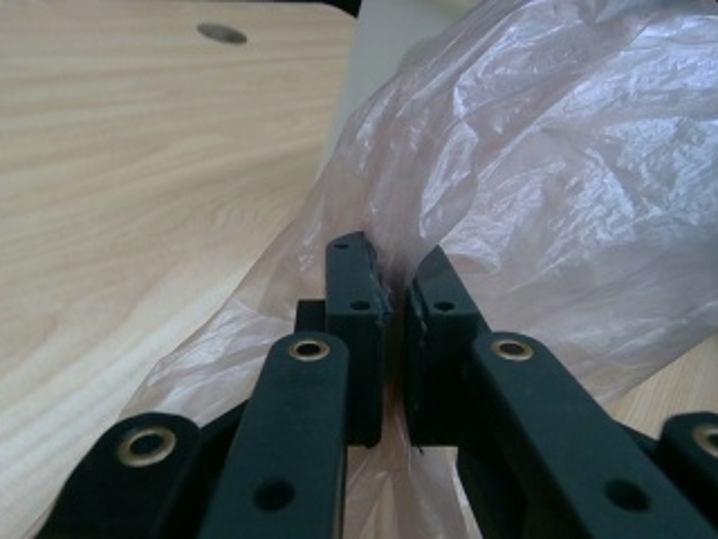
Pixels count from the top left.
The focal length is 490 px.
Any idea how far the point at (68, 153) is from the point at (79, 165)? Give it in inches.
0.5 in.
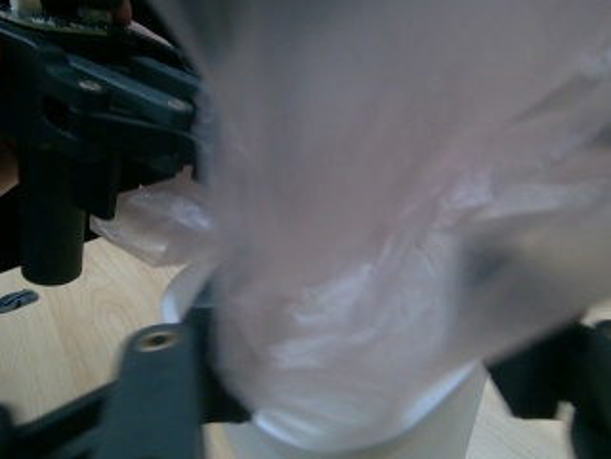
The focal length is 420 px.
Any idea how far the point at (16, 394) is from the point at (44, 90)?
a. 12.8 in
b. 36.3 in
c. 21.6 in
a. 12.8 in
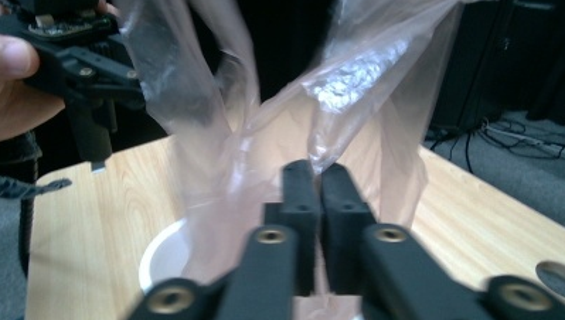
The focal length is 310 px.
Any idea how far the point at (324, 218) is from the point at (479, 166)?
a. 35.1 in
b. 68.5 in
b. 68.5 in
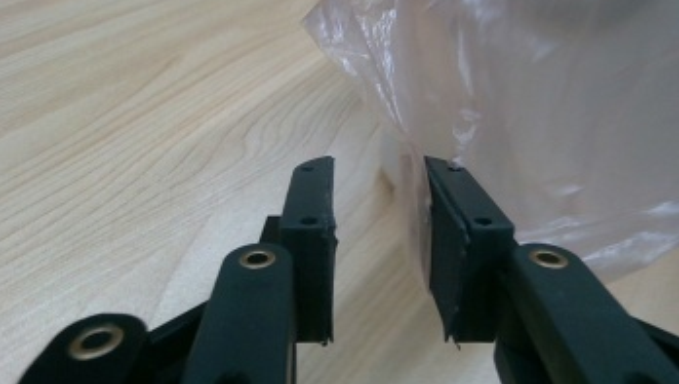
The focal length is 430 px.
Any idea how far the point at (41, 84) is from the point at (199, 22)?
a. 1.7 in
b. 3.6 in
b. 3.6 in
